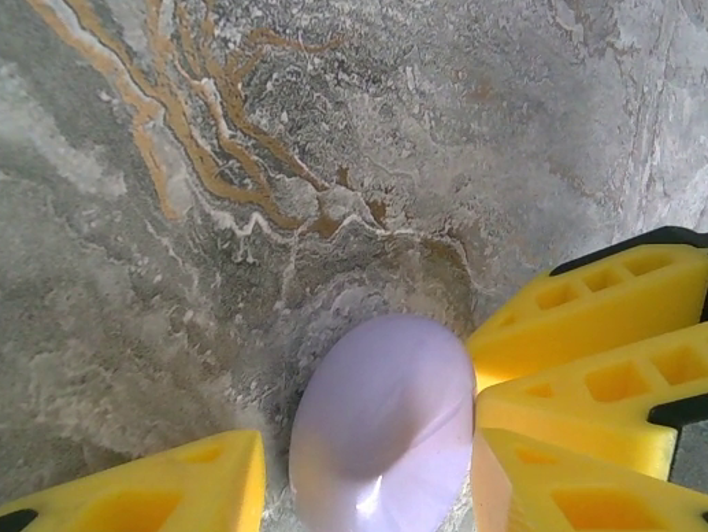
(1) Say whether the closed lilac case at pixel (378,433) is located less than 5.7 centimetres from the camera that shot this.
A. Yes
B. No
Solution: B
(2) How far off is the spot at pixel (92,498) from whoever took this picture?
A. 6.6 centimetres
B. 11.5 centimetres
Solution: A
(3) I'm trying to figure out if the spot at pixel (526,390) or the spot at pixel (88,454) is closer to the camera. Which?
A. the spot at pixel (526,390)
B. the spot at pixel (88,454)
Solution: B
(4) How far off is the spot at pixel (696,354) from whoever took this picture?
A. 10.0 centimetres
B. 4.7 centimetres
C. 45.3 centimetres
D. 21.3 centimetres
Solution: A
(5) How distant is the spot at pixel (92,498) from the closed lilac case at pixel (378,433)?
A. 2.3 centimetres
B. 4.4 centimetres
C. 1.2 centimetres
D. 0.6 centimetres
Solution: B
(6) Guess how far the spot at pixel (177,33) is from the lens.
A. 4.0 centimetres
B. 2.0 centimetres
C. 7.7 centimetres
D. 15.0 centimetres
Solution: C
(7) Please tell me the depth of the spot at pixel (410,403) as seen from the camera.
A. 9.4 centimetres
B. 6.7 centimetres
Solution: A
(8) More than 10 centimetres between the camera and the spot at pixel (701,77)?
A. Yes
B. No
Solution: A
